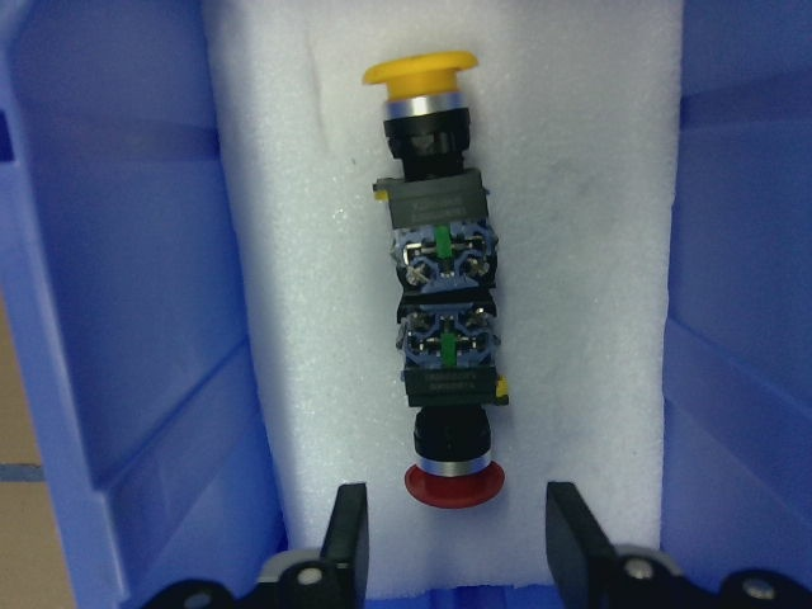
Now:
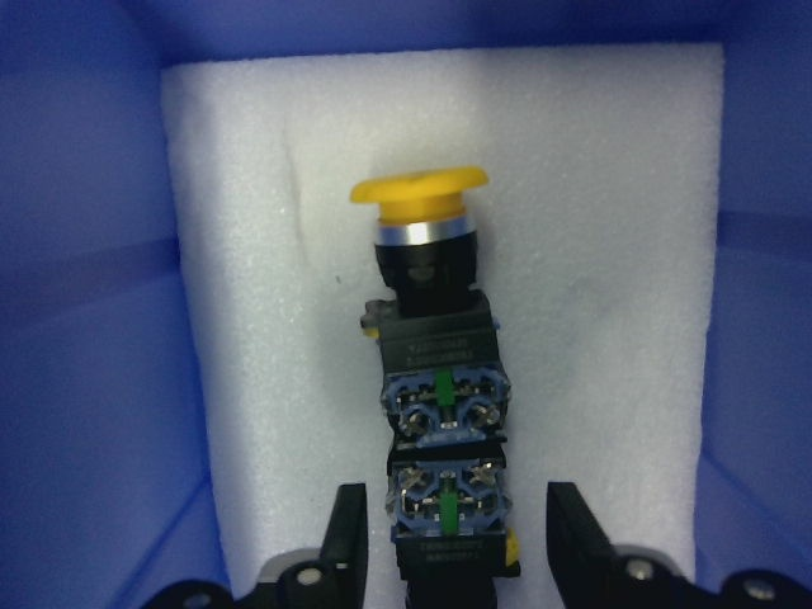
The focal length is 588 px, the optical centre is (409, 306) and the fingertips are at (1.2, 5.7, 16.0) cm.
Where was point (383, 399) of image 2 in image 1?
[392, 252]
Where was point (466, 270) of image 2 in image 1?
[460, 139]
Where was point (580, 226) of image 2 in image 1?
[560, 112]
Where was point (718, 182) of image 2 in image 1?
[680, 71]
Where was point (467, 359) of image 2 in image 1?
[461, 215]
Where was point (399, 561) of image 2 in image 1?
[407, 392]
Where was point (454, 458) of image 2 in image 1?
[452, 302]
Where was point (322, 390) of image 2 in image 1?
[342, 259]
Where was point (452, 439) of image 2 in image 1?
[450, 285]
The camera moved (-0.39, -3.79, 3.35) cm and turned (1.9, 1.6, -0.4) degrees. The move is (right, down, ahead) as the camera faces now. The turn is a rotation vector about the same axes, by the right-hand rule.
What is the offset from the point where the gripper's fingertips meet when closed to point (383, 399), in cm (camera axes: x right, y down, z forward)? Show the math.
Match in image 1: (392, 252)
Lens distortion: small
Corrected for the turn = (392, 252) rotated by (-1.9, -1.6, 0.4) degrees = (376, 271)
Shift in y = 271 − 399 = -128 px
Pixels from centre = 271 − 306 = -35 px
Depth = (focal length × move down − pixels from centre × move ahead) ÷ shift = (588 × (-3.79) − (-35) × 3.35) ÷ (-128) = (-2228.52 − (-117.25)) ÷ (-128) = -2111.27 ÷ (-128) = 16.5 cm
Right of the camera = (x − centre x) × depth ÷ focal length = (383 − 409) × 16.5 ÷ 588 = -0.7 cm
Down from the camera = (y − centre y) × depth ÷ focal length = (399 − 306) × 16.5 ÷ 588 = 2.6 cm
From the fingertips = (right, down, depth) − fingertips = (-0.7, 2.6, 16.5) − (1.2, 5.7, 16.0) = (-1.9, -3.1, 0.5) cm
Would closing now pinch that exact spot? no
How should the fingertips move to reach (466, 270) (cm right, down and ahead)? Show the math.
Match in image 1: (460, 139)
Lens distortion: small
Corrected for the turn = (460, 139) rotated by (-1.9, -1.6, 0.4) degrees = (444, 160)
Shift in y = 160 − 270 = -110 px
Pixels from centre = 160 − 306 = -146 px
Depth = (focal length × move down − pixels from centre × move ahead) ÷ shift = (588 × (-3.79) − (-146) × 3.35) ÷ (-110) = (-2228.52 − (-489.1)) ÷ (-110) = -1739.42 ÷ (-110) = 15.8 cm
Right of the camera = (x − centre x) × depth ÷ focal length = (466 − 409) × 15.8 ÷ 588 = 1.5 cm
Down from the camera = (y − centre y) × depth ÷ focal length = (270 − 306) × 15.8 ÷ 588 = -1.0 cm
From the fingertips = (right, down, depth) − fingertips = (1.5, -1.0, 15.8) − (1.2, 5.7, 16.0) = (0.3, -6.7, -0.2) cm
Would closing now pinch that exact spot? no
